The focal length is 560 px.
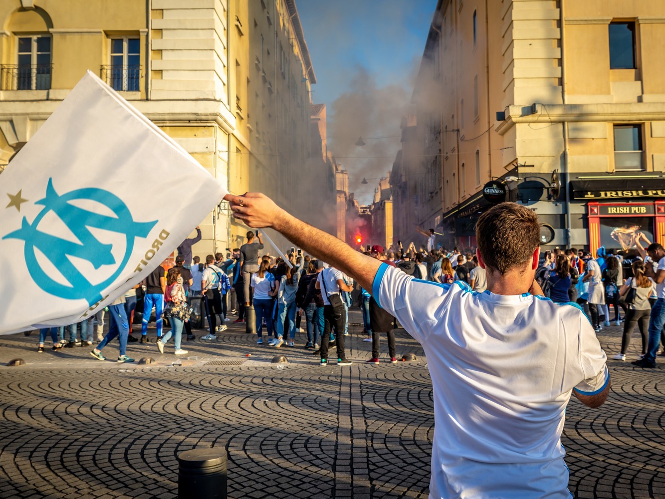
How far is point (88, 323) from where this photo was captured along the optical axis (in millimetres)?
10509

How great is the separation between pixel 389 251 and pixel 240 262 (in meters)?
3.44

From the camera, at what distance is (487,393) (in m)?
1.47

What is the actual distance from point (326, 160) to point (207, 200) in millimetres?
61336

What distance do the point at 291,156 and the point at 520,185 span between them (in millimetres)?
21234

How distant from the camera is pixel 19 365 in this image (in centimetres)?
823

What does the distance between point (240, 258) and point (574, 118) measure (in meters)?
10.7

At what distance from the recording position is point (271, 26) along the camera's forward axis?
28.0 metres

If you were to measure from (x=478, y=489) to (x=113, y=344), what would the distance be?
9944mm

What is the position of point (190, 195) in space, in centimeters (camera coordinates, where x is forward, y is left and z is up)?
(242, 61, 23)

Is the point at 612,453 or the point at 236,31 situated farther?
the point at 236,31

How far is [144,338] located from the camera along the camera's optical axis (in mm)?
10667

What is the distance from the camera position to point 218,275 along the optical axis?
11417mm

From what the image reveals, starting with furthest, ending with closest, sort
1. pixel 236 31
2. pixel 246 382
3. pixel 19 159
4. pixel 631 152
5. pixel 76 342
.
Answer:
pixel 236 31
pixel 631 152
pixel 76 342
pixel 246 382
pixel 19 159

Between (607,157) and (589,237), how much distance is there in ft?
8.24

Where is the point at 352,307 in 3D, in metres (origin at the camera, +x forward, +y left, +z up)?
(17.38, -0.63, -1.81)

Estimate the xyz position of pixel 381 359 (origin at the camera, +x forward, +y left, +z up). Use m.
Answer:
(8.28, -0.74, -1.63)

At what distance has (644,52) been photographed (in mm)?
16632

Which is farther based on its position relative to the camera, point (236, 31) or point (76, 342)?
point (236, 31)

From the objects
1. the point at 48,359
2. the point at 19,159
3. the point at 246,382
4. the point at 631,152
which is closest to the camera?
the point at 19,159

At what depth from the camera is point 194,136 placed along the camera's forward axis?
17205 mm

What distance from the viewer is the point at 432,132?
3329 cm
